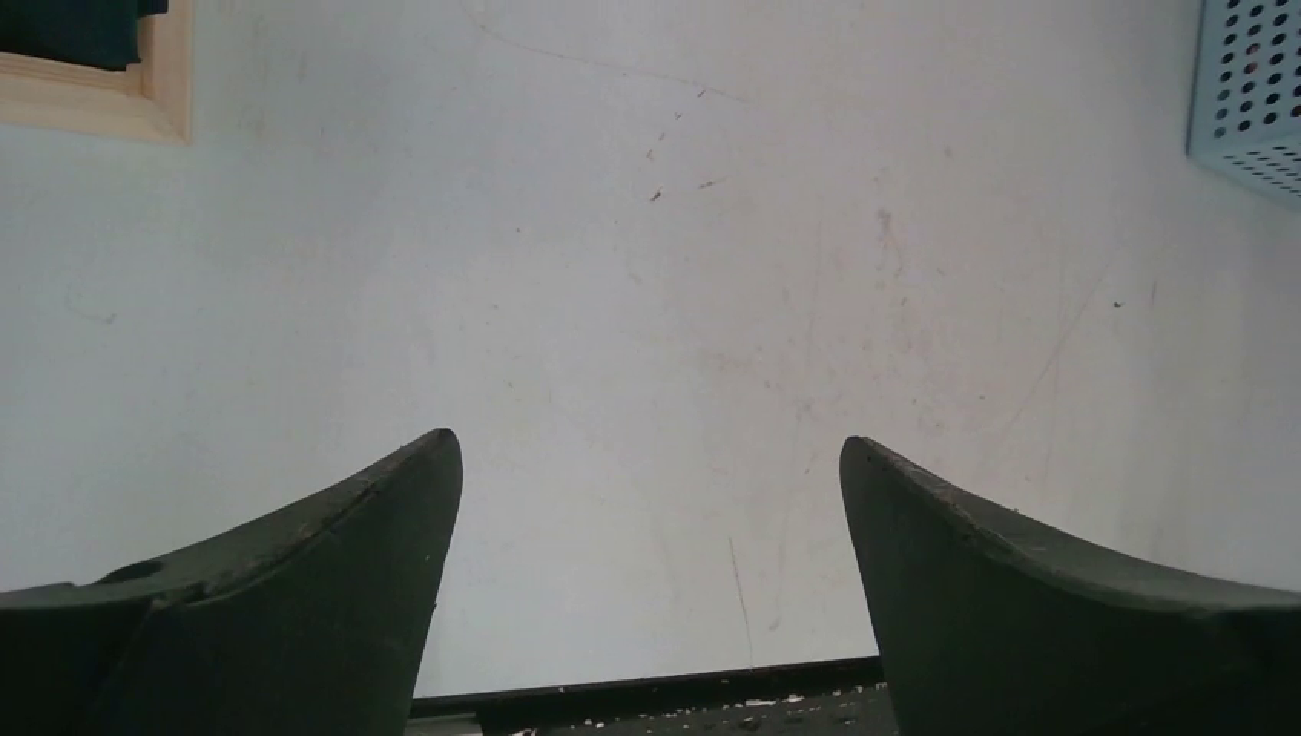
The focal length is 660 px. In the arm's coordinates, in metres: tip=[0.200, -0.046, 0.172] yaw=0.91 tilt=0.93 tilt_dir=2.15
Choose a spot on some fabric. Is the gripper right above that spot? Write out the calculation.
Fabric: at (79, 31)
Spot straight below the gripper: (500, 401)
Gap right in the picture ≈ -0.136 m
Gap up in the picture ≈ 0.120 m
Picture right, in the arm's axes = (cos(yaw), sin(yaw)) = (cos(0.91), sin(0.91)) = (0.614, 0.790)
Picture up, in the arm's axes = (-sin(yaw), cos(yaw)) = (-0.790, 0.614)
Move = gap right × picture right + gap up × picture up = -0.136 × (0.614, 0.790) + 0.120 × (-0.790, 0.614) = (-0.178, -0.034) m
Target = tip + move = (0.200, -0.046) + (-0.178, -0.034) = (0.022, -0.080) m
Length of the move = √((-0.178)² + (-0.034)²) = 0.181 m
Lined up (within 0.02 m)? 0.181 ≥ 0.02, so no
